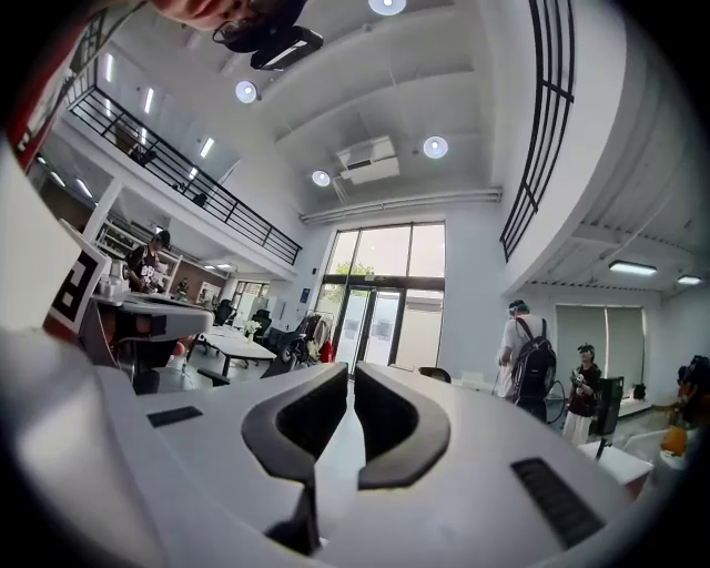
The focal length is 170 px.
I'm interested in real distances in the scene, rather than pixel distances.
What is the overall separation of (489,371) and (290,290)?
19.755ft

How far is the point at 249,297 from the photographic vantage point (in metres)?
6.93

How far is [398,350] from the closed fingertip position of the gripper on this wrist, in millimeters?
4078

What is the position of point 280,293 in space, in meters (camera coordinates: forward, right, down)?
(5.854, -2.760, 0.442)

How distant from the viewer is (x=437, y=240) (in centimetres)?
417.5

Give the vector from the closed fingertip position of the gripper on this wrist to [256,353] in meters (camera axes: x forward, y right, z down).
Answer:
(1.477, -1.058, 0.729)

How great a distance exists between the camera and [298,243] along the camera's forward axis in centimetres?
613.3

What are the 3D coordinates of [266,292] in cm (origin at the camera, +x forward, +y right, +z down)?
(627.9, -355.3, 43.8)

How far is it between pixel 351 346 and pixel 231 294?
266.75 inches

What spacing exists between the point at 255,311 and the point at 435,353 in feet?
18.93

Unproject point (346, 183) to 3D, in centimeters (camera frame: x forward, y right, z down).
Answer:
(530.1, -28.6, -339.1)

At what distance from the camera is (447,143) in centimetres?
330.9

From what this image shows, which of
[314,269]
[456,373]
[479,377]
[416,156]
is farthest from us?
[314,269]

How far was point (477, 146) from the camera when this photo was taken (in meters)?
3.04

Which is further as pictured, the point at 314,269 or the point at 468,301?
the point at 314,269

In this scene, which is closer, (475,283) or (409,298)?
(475,283)

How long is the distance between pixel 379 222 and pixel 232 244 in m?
4.38

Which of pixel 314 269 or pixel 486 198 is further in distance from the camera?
pixel 314 269

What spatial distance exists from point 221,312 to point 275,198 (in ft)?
13.86

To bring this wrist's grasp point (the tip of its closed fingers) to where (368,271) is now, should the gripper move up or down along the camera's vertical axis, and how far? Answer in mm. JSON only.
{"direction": "up", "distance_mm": 352}

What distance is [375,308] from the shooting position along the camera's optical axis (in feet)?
14.34

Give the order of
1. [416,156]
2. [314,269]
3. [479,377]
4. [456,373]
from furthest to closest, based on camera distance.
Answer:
[314,269] > [416,156] > [456,373] > [479,377]

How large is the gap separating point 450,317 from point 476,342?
73.5 cm

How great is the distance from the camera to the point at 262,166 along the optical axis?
4.69 m

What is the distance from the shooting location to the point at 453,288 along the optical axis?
3427 mm

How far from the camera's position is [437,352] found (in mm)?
3301

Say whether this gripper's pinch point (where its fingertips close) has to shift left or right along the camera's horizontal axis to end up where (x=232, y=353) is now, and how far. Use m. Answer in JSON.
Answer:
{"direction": "left", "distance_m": 1.132}
